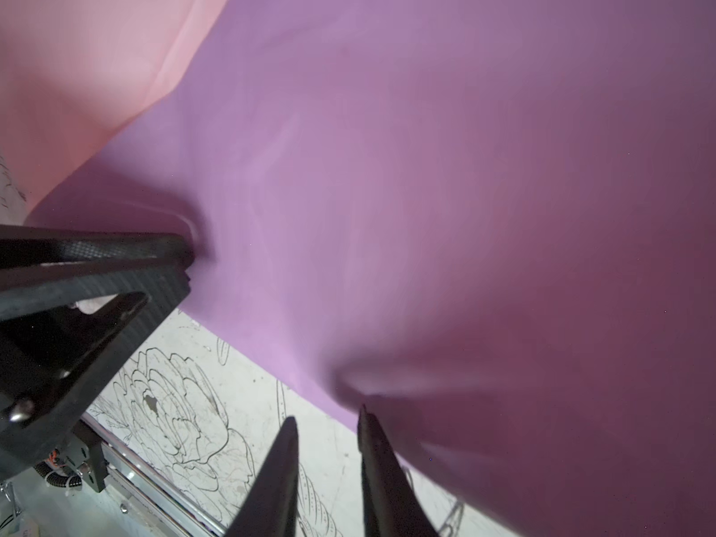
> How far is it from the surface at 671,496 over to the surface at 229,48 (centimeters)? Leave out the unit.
16.7
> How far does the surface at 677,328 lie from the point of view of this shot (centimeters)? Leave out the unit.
7.7
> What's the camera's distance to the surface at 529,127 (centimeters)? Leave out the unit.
7.2
